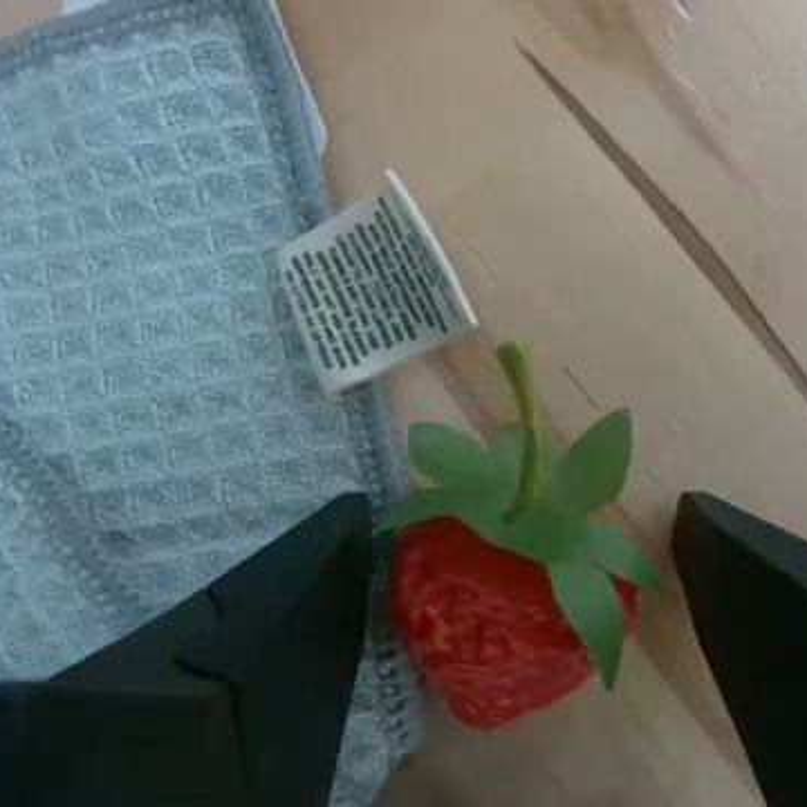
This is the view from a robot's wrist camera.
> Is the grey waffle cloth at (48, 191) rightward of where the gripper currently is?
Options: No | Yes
No
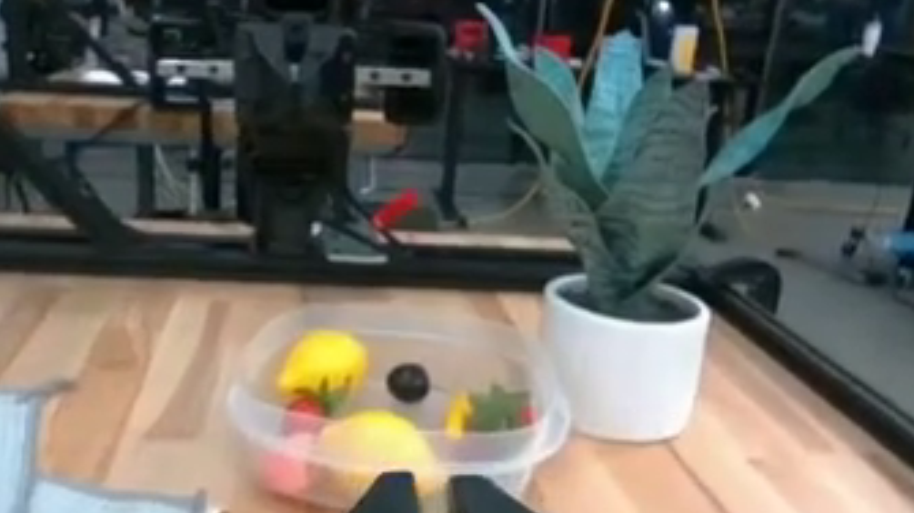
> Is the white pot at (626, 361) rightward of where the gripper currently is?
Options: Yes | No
Yes
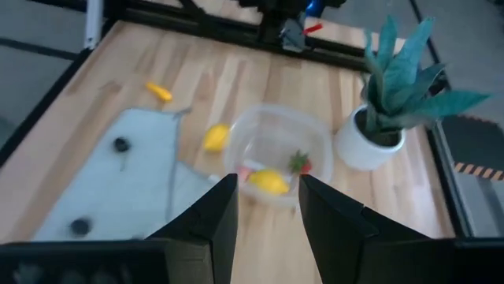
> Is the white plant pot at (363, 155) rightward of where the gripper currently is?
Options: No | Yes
Yes
